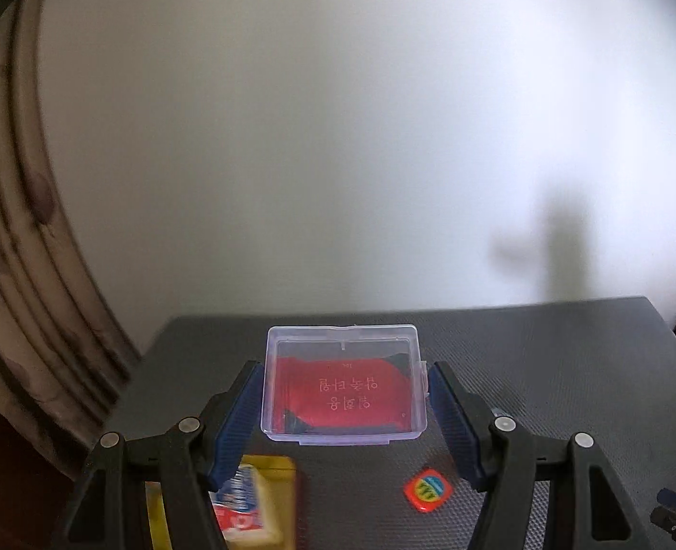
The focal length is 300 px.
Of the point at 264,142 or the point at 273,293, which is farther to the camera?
the point at 273,293

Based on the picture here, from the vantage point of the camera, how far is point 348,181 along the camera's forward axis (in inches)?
18.26

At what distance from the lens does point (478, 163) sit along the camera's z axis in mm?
430

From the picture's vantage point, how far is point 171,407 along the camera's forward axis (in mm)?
397

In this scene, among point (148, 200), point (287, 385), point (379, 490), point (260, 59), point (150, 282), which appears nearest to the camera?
point (287, 385)

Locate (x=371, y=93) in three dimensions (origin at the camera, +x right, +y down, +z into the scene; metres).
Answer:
(0.048, -0.279, 0.388)

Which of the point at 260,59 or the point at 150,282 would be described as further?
the point at 150,282

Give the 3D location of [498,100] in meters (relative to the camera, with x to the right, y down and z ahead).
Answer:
(0.261, -0.294, 0.370)

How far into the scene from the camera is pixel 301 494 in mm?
282

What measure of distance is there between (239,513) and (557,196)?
71.5 cm

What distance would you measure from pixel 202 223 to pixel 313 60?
13.70 inches

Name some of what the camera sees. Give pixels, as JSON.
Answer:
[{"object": "clear plastic case", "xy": [345, 383]}]

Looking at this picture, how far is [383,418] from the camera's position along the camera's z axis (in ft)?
0.36

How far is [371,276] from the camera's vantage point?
0.56m

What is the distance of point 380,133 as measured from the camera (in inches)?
16.56

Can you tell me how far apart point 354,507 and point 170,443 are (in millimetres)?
310

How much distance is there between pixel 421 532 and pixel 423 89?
59.7 centimetres

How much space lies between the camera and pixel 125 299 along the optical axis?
0.62m
